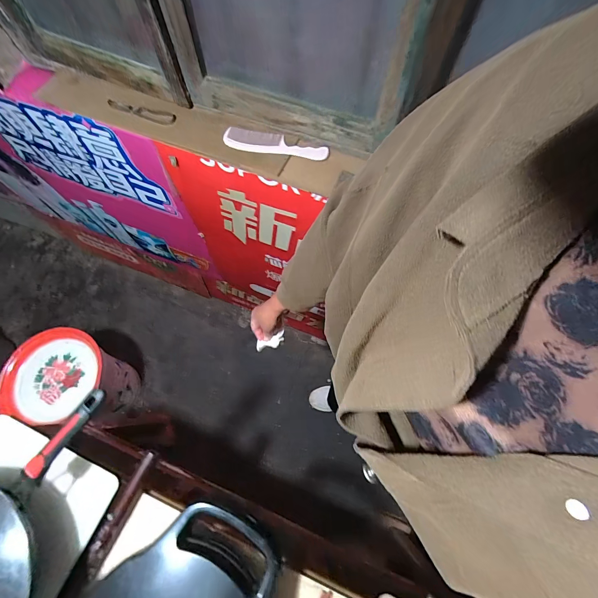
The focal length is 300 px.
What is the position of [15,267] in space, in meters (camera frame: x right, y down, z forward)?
(-1.476, -0.165, 1.543)

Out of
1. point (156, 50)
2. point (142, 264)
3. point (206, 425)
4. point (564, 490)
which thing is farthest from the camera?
point (142, 264)

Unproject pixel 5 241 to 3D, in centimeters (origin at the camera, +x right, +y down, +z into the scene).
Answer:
(-160.1, -31.2, 161.7)

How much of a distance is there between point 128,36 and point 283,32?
376 mm

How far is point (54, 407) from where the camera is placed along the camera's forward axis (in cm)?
97.5

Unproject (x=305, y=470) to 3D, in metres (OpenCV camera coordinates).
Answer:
(0.026, 0.691, 1.199)

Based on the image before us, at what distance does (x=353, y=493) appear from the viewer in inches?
46.24

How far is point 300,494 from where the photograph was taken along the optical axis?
3.815 feet

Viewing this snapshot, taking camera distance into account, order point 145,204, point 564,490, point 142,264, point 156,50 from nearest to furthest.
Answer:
1. point 564,490
2. point 156,50
3. point 145,204
4. point 142,264

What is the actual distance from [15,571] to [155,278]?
4.103 ft

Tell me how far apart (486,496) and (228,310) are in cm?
137.2

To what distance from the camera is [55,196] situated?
1.10 metres

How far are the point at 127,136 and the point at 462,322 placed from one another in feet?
2.53

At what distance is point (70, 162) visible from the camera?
83.9 centimetres

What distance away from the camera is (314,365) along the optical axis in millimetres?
1352

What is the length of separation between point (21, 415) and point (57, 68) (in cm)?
101.4

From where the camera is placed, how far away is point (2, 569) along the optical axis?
0.41 meters

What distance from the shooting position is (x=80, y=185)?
940 mm

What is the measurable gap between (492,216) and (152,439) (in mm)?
1447

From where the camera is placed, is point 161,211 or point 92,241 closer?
point 161,211

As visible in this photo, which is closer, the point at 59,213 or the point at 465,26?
the point at 465,26

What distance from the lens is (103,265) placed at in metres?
1.55
